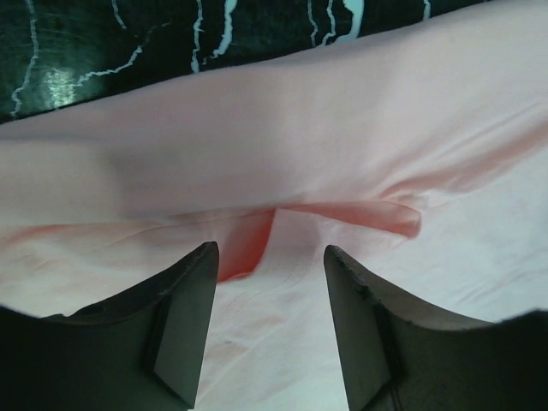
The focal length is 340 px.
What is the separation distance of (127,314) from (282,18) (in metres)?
0.120

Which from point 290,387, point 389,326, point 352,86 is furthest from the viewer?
point 290,387

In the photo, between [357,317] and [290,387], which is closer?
[357,317]

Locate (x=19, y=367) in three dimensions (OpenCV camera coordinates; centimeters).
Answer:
(-3.1, 1.9, 4.0)

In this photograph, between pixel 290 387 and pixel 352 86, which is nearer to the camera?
pixel 352 86

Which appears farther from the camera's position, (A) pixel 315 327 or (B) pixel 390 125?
(A) pixel 315 327

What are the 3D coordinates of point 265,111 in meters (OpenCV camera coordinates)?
(-0.004, -0.041, 0.143)

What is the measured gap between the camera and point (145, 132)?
0.430 feet

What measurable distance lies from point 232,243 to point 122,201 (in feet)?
0.184

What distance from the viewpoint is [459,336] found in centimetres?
4.4

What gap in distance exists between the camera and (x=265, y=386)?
0.236 m

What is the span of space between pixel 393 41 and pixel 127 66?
0.111 metres

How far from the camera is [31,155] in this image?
4.61 inches

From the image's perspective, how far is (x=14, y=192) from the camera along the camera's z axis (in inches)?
4.68

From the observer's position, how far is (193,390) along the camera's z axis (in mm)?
109

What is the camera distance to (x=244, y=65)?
13.3 cm

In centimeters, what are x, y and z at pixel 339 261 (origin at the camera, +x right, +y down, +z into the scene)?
(2.3, 1.9, 11.9)

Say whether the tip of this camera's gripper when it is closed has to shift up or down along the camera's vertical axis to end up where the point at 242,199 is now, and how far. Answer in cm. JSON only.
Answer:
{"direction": "up", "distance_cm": 2.3}

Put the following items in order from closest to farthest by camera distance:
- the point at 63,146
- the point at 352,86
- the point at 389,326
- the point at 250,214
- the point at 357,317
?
the point at 389,326
the point at 357,317
the point at 63,146
the point at 352,86
the point at 250,214

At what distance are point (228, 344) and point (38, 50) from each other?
17.0 centimetres

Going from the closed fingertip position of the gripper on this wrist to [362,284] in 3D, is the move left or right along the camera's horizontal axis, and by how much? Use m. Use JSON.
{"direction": "right", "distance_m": 0.027}

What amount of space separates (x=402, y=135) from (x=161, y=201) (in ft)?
0.400

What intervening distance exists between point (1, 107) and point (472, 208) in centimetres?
25.1

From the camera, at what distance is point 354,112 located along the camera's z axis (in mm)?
154

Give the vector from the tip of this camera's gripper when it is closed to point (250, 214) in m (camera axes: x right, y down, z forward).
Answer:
(-0.011, -0.016, 0.020)

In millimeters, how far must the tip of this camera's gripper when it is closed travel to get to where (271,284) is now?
40

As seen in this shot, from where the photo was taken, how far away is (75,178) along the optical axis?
0.126m
